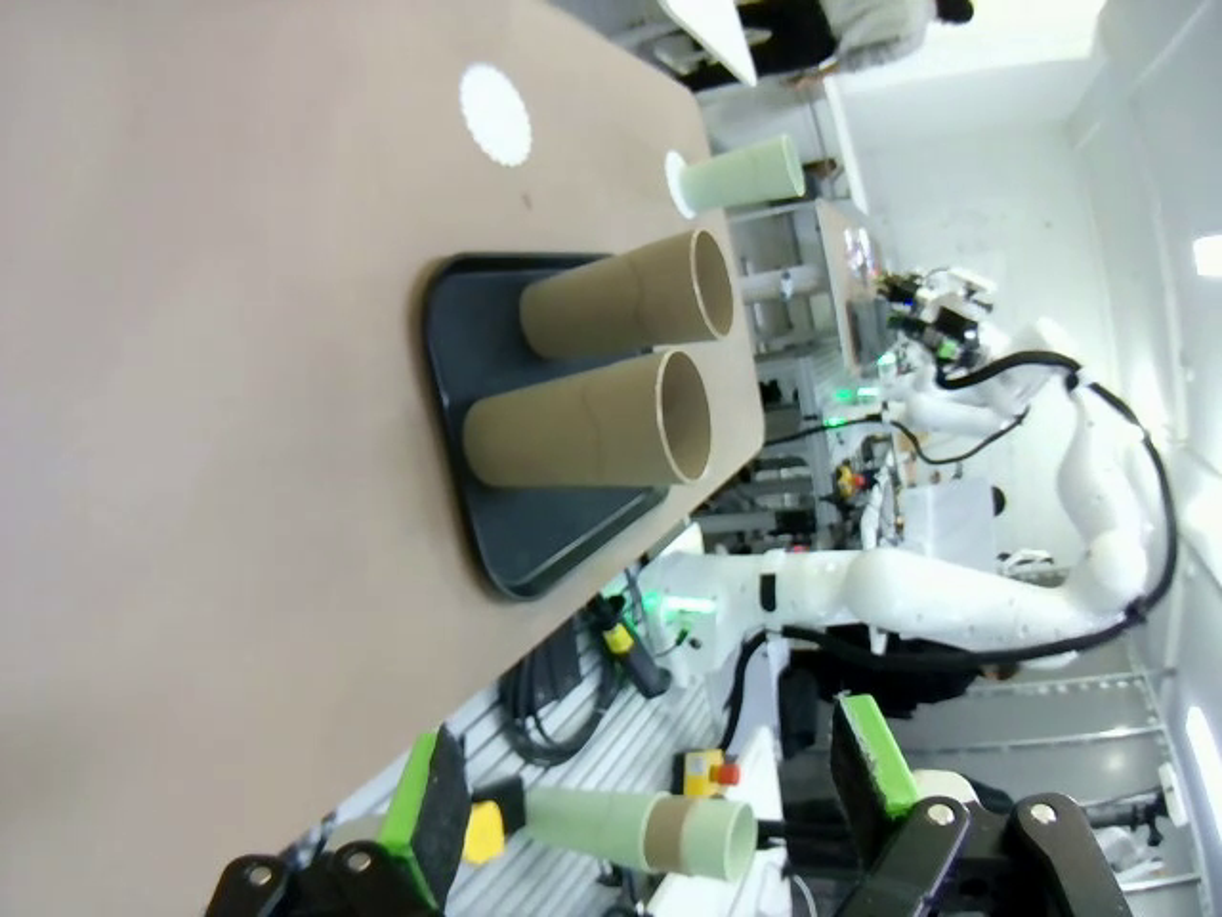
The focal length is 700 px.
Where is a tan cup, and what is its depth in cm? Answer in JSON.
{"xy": [621, 425], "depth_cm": 40.6}
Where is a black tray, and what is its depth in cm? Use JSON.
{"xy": [531, 533], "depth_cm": 54.5}
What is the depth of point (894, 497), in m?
2.720
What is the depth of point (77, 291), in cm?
24.6
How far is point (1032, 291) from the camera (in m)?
4.084
